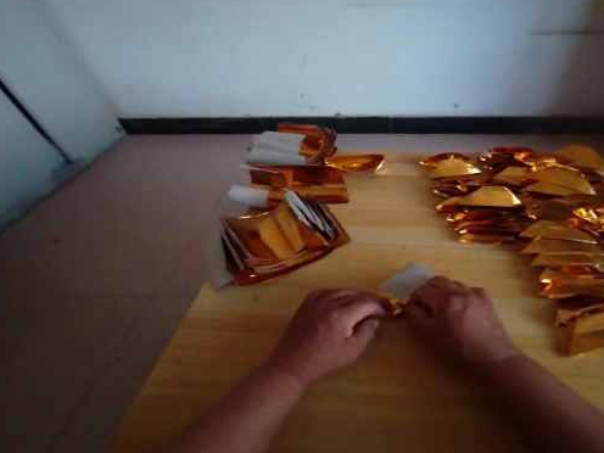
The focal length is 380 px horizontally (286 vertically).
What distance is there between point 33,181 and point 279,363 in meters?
1.65

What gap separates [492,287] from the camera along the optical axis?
45.1 cm

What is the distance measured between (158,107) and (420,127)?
1204mm

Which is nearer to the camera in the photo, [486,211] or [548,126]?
[486,211]

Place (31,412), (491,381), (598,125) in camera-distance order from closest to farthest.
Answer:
(491,381)
(31,412)
(598,125)

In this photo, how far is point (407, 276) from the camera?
48.4 cm

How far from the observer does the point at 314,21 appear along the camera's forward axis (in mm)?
1330

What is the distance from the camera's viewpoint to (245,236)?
53.2 centimetres

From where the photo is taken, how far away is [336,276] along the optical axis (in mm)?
509

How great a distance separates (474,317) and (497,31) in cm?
151.3

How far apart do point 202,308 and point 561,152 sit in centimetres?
64.3

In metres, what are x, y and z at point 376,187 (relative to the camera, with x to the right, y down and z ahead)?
(0.125, -0.087, 0.640)

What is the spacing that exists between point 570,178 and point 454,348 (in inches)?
15.71

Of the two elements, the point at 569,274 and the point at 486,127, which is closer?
the point at 569,274

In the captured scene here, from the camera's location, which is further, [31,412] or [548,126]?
[548,126]

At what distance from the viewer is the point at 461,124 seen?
5.533 ft

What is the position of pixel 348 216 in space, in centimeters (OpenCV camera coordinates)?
(7.2, -2.1, 59.7)

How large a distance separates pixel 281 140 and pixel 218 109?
1.22 meters

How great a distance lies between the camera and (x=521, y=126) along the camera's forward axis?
1602 millimetres

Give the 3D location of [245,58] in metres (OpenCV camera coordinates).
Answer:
(-0.242, -0.905, 1.482)

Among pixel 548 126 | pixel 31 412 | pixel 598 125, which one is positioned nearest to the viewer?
pixel 31 412

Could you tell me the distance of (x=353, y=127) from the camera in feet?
5.86

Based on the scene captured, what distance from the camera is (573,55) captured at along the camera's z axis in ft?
4.00
